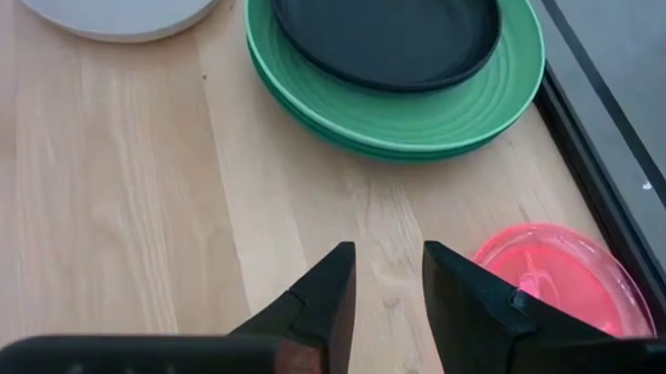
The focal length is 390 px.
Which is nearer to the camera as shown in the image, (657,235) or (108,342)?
(108,342)

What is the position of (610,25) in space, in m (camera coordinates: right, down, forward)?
(1.248, -0.726, 1.669)

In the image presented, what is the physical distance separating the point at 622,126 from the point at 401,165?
158.1 centimetres

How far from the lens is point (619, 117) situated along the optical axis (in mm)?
1471

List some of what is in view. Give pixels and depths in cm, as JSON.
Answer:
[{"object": "black frame rail", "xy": [612, 115], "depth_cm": 147.2}]

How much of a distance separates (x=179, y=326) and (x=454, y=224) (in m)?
0.217

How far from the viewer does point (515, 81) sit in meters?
0.310

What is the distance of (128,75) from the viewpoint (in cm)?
32.9

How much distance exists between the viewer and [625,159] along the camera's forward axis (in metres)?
1.397

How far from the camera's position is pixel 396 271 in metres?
0.291

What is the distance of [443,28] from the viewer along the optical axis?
333 millimetres

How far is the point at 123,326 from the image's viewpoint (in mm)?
257

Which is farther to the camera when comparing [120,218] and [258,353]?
[120,218]

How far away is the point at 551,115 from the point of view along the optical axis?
34.9 cm

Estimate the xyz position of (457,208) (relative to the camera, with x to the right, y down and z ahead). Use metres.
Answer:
(0.103, 0.018, 0.315)

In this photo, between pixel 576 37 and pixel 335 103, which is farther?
pixel 576 37

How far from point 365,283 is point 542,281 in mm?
144

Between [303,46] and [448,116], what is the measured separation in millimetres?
121
